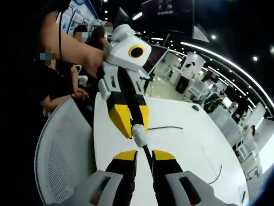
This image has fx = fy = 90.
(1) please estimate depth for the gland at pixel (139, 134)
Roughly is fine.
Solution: approx. 12 centimetres
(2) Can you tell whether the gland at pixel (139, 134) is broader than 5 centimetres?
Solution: no
